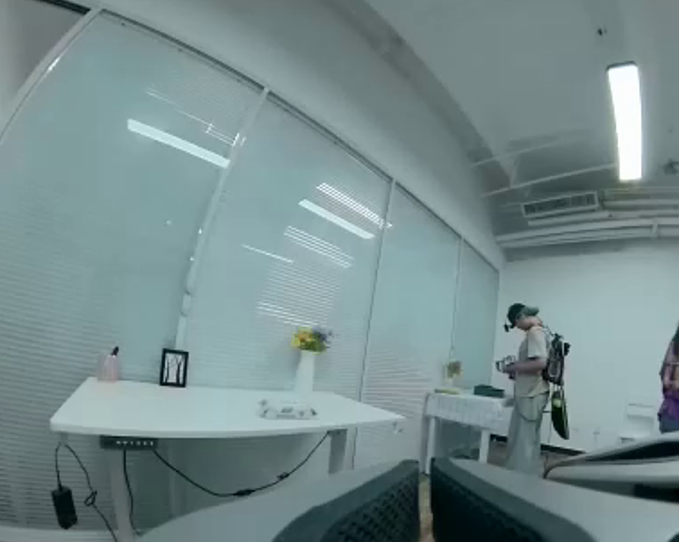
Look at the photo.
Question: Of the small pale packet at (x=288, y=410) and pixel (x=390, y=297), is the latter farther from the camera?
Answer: yes

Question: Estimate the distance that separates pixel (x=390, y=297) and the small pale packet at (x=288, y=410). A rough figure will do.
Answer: 1.3 m

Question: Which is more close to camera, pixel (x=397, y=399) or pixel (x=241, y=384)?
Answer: pixel (x=241, y=384)

